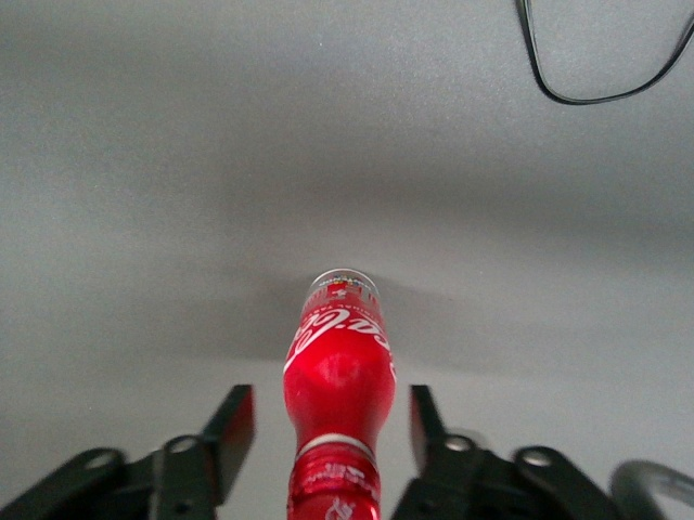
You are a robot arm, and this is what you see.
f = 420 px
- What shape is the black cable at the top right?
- A curved, U-like loop
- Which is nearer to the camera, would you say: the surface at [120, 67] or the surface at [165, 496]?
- The surface at [165, 496].
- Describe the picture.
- A red Coca-Cola bottle stands between two black gripper jaws above a plain grey surface, with a black cable at the top right.
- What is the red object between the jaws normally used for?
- It is used to hold a drink.
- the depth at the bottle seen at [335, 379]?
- 0.16 m.
